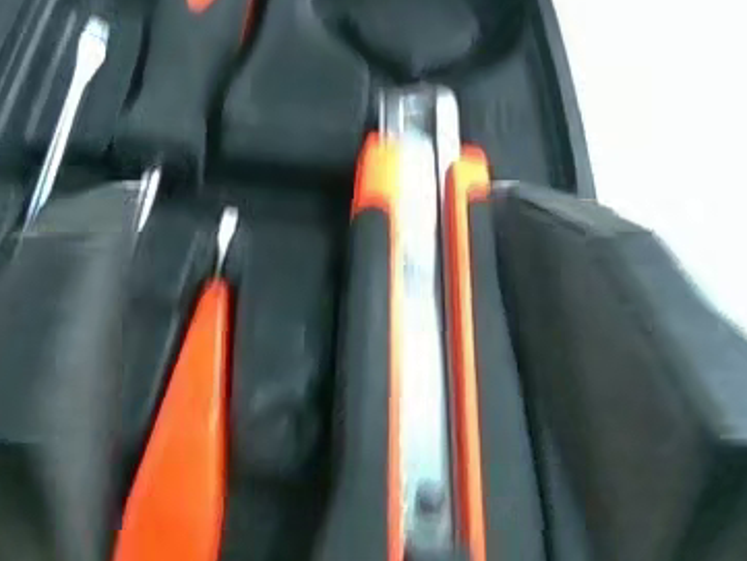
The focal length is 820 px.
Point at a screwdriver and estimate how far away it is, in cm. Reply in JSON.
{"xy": [205, 1], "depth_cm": 19.3}
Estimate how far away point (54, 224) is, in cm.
9.2
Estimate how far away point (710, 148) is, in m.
0.20
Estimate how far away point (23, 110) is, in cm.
17.4
